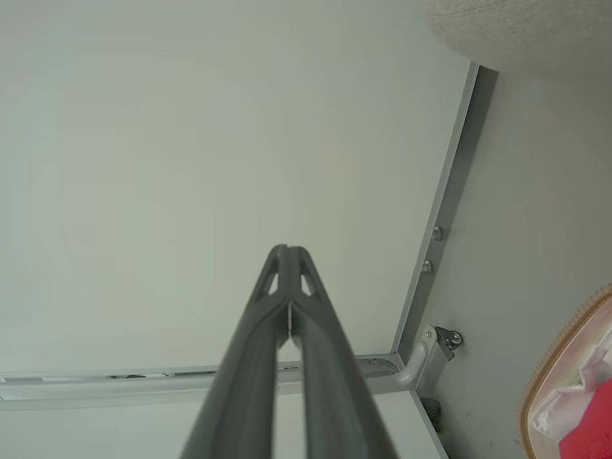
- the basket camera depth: 35.4 centimeters
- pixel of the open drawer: not in view
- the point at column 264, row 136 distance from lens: 61.3 centimeters
